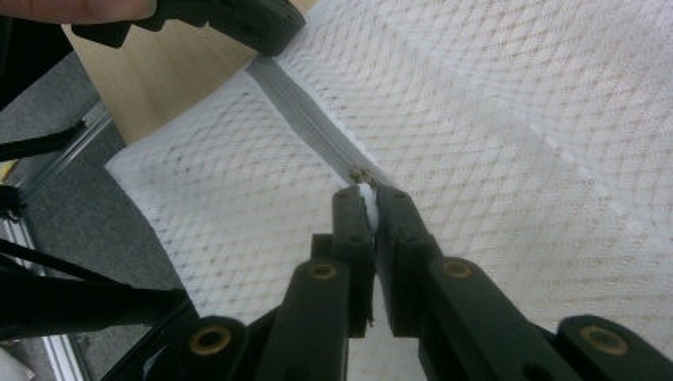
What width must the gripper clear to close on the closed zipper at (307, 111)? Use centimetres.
1.6

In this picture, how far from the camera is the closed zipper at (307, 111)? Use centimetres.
16.9

